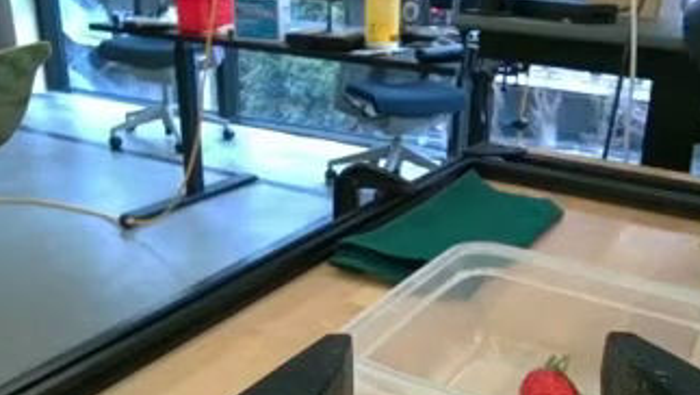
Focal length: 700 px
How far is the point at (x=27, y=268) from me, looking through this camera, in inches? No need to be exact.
91

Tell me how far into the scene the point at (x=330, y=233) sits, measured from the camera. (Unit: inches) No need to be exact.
23

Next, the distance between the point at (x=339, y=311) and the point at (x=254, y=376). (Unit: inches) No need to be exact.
4

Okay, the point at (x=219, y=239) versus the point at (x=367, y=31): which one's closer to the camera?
point at (x=367, y=31)

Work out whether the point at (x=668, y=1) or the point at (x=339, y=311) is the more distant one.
point at (x=668, y=1)

